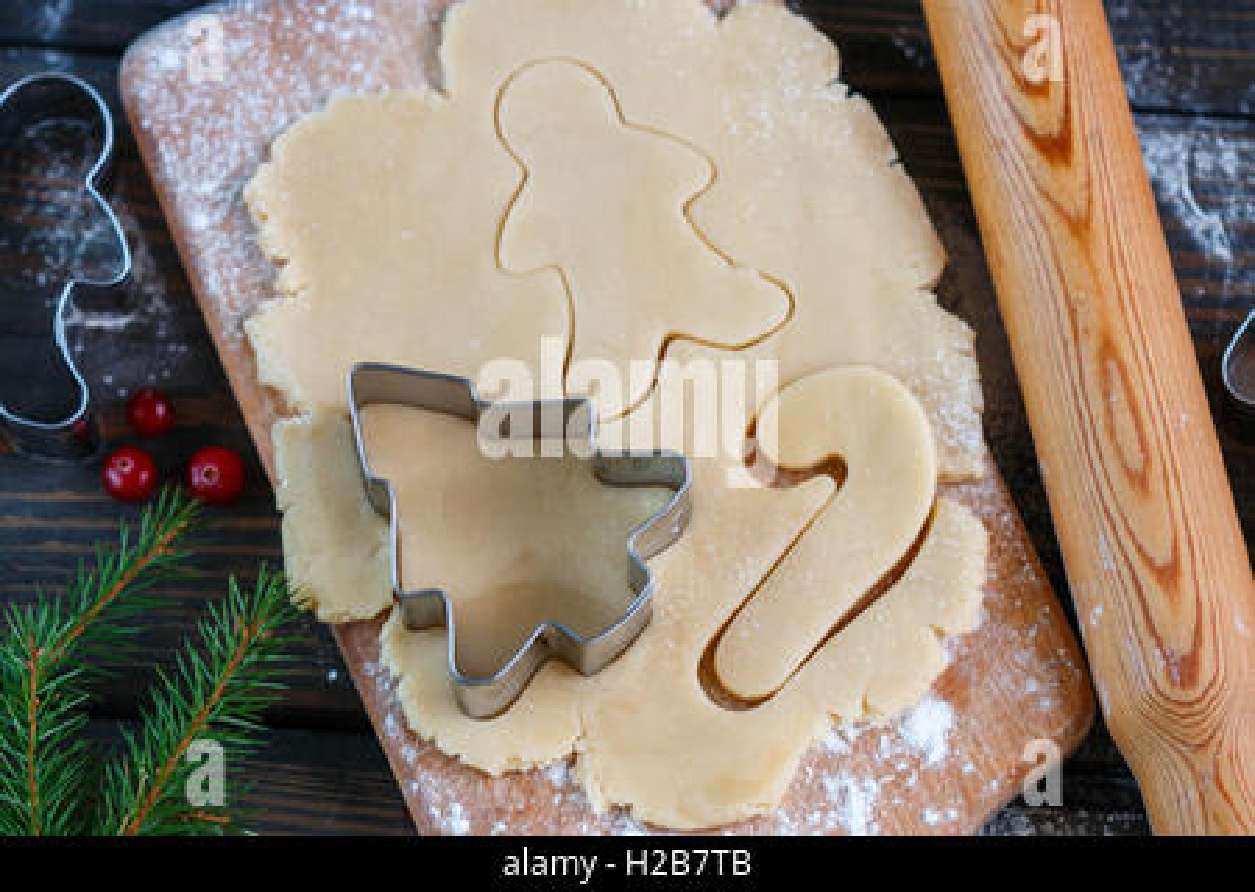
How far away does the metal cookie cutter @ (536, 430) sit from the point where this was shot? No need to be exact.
~49 cm

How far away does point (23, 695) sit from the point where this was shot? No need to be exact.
~44 cm

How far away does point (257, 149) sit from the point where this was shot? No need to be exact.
~52 cm

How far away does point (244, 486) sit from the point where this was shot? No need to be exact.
~52 cm

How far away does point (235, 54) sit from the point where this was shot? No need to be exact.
~53 cm

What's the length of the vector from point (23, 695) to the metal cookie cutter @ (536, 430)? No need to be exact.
~14 cm

